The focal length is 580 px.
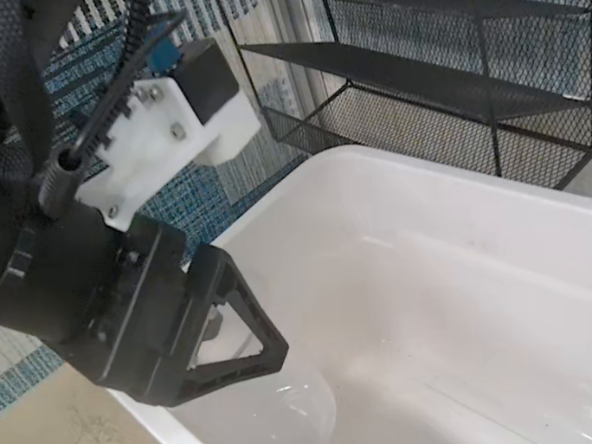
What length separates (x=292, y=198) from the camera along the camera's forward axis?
1.405ft

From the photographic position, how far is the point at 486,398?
0.438 m

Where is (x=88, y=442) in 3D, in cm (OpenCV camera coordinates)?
(-19.5, 19.6, 53.3)

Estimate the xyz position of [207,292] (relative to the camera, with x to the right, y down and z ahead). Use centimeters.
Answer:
(-3.6, 2.8, 23.9)

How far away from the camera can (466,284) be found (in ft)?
1.362

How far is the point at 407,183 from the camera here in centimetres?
41.2

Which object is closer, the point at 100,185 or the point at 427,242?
the point at 100,185

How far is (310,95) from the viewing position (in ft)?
2.492

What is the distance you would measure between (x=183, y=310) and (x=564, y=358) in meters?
0.271

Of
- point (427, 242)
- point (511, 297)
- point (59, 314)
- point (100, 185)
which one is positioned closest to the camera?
point (59, 314)

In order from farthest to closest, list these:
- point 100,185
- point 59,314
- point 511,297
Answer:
point 511,297 > point 100,185 > point 59,314

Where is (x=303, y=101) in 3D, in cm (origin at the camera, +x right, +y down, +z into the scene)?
(1.0, -13.7, 76.8)

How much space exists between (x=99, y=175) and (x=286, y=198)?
0.185 meters

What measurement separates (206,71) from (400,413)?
29.9 cm

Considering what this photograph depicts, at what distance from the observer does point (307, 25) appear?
0.726 metres

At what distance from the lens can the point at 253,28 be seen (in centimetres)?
75.4

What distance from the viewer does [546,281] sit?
0.360 meters

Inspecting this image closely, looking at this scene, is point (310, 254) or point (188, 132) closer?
point (188, 132)

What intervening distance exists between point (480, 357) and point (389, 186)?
0.143 m

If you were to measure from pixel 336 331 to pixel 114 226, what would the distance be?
256 mm

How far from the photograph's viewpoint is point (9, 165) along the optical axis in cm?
21.1

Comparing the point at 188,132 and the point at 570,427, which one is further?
the point at 570,427

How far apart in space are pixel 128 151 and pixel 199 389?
10.1cm
